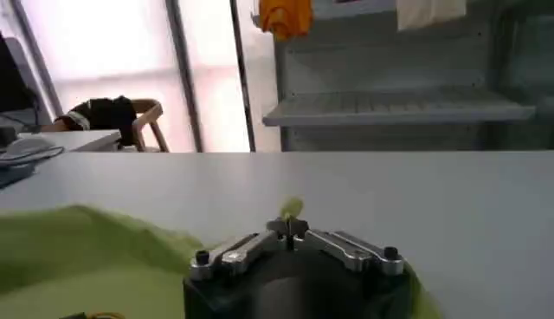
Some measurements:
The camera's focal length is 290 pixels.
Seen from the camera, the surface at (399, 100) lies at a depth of one hundred fifteen centimetres.
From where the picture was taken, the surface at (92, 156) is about sixty-nine centimetres away.
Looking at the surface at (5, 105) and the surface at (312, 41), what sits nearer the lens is the surface at (5, 105).
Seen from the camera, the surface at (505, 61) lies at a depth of one hundred fourteen centimetres.
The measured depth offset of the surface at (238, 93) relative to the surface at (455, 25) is sixty-two centimetres.
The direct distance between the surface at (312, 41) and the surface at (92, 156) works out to one hundred four centimetres.
